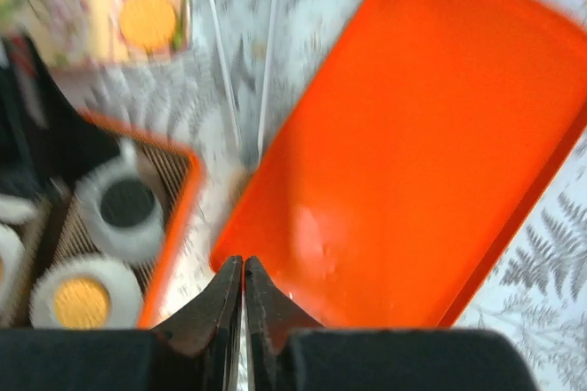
Answer true or false: in the wrist camera view, the gripper is to the left of the orange cookie seen at column 148, row 19. False
A stop to keep the orange cookie seen at column 148, row 19 from being dragged toward the gripper should go on which side of the orange cookie seen at column 148, row 19, left or right, in the camera's view? Right
